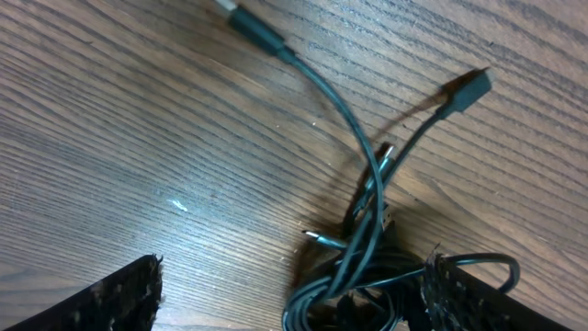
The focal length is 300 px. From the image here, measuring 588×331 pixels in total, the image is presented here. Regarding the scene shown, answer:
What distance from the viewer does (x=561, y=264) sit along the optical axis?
0.237 m

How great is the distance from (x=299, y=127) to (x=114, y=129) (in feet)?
0.308

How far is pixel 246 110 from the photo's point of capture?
0.503 feet

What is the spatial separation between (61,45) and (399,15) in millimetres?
155

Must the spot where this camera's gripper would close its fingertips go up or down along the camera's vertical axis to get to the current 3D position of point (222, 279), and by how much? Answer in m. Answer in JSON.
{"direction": "down", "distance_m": 0.043}

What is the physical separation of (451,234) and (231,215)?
0.497ft

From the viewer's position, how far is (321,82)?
150mm

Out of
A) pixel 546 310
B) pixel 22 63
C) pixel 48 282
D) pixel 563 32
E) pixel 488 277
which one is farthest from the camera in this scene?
pixel 546 310

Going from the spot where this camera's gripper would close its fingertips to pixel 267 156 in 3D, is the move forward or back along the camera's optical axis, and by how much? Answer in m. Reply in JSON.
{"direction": "forward", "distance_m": 0.071}

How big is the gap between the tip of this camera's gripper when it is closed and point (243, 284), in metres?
0.126

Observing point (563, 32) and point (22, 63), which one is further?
point (563, 32)

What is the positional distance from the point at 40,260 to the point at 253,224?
5.10 inches

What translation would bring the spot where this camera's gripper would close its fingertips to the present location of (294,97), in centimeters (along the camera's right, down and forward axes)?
(0.1, -6.9, 5.8)

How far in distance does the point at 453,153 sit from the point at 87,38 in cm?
19.9

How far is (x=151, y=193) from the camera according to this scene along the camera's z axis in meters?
0.167

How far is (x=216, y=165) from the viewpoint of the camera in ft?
0.539

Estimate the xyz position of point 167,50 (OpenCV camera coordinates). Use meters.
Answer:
(-0.059, -0.053, 0.137)

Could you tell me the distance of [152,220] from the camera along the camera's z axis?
0.175 m

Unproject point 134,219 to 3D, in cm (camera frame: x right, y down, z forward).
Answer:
(-9.4, 3.1, 17.4)

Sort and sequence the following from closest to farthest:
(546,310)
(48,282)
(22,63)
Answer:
(22,63), (48,282), (546,310)

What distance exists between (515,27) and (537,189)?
0.112 meters

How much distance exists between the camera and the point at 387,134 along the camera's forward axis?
16.8cm

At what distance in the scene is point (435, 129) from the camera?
17.1 cm

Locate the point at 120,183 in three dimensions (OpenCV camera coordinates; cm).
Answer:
(-9.5, 1.0, 16.3)

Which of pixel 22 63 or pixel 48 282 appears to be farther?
pixel 48 282

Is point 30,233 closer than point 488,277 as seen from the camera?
Yes

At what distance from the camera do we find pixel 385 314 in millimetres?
200
